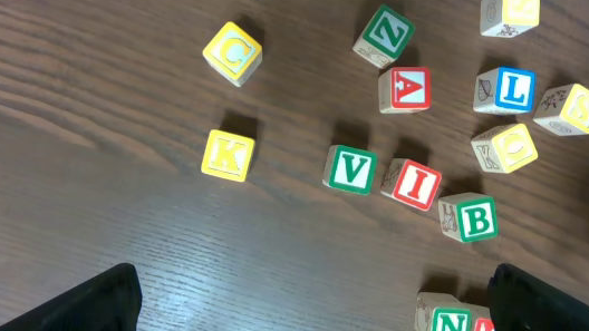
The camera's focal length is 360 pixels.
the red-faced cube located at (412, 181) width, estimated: 3.9 cm
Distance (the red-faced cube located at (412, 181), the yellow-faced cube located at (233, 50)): 15.3 cm
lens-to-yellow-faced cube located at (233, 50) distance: 24.3 cm
